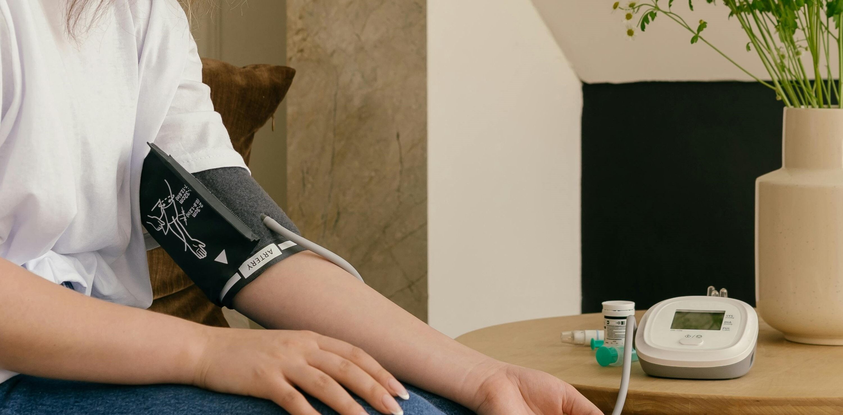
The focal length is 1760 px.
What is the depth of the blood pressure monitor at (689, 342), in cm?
178.4
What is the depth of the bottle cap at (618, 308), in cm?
190.1
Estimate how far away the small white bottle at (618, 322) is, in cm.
189.6
